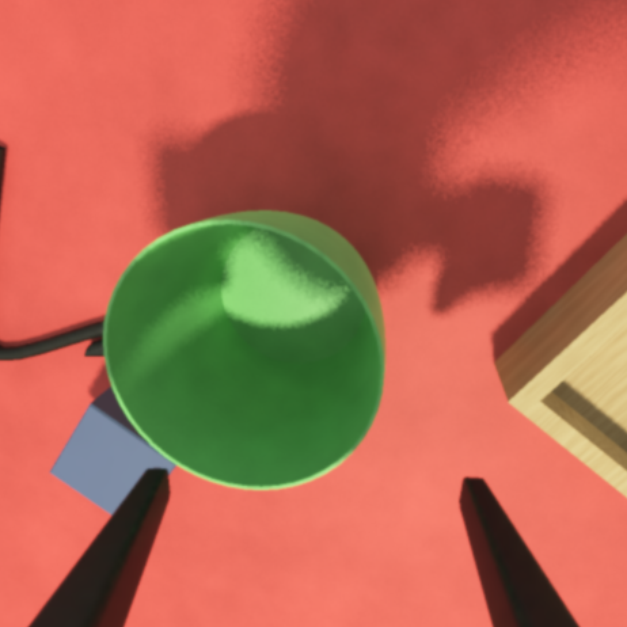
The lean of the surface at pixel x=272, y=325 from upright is 90°.
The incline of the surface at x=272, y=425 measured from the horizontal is 83°.
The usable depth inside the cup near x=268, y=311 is 2.6 in.
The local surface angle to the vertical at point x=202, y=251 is 11°.
